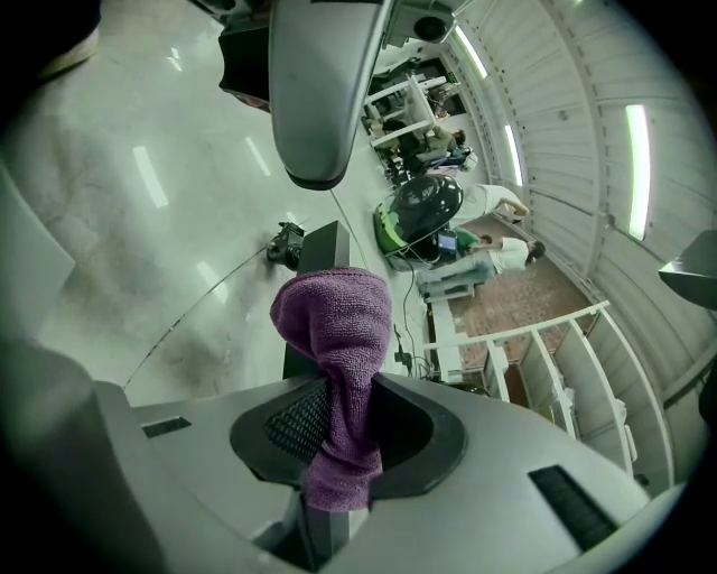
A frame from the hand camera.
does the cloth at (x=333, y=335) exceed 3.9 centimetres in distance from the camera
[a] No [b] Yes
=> [b]
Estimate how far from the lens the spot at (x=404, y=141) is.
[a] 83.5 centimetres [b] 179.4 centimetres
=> [b]
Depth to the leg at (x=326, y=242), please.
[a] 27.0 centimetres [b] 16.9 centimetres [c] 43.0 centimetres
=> [b]
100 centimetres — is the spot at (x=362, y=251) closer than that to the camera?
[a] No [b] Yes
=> [b]
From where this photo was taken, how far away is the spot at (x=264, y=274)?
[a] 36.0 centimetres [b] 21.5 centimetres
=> [b]
